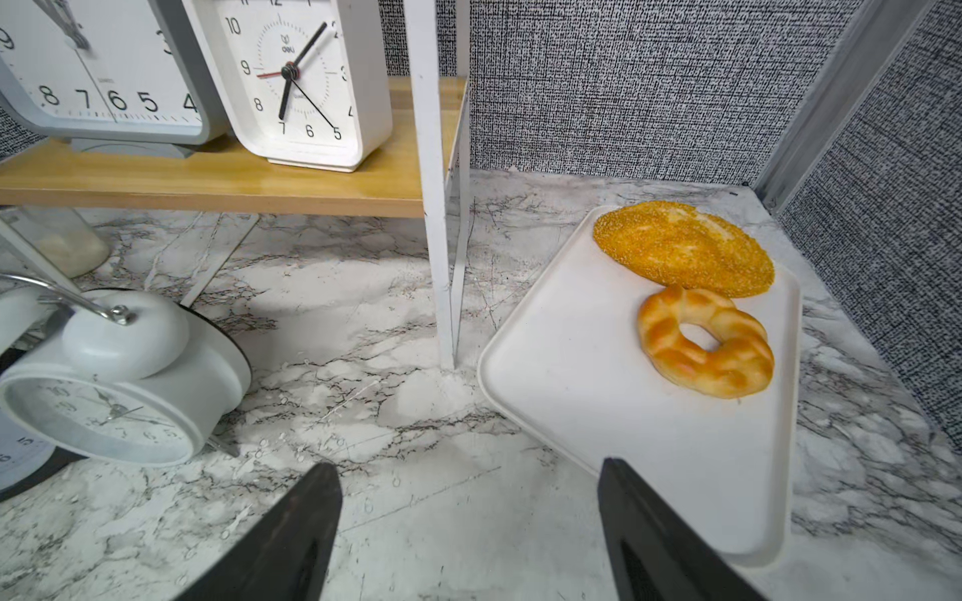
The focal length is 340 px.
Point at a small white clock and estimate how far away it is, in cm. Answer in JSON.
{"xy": [295, 55], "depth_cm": 16.7}
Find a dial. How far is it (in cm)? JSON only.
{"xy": [101, 78], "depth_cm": 20.0}
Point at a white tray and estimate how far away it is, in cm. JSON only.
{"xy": [569, 376], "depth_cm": 29.1}
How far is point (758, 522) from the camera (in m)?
0.22
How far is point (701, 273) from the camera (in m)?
0.32
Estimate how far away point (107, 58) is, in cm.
19.2
